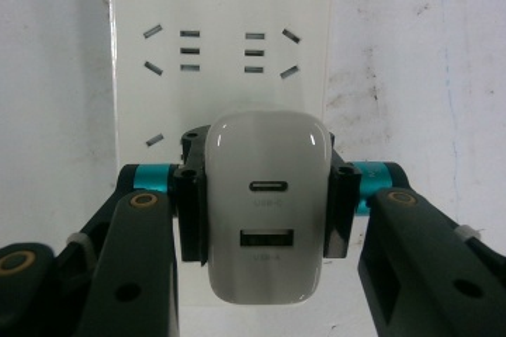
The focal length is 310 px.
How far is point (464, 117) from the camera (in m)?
0.159
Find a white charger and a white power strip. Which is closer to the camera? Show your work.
White charger: pixel (269, 146), depth ≈ 8.3 cm
White power strip: pixel (212, 55), depth ≈ 12.0 cm
Depths: 8.3 < 12.0
Closer: white charger
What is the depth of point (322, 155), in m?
0.083
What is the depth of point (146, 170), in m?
0.085
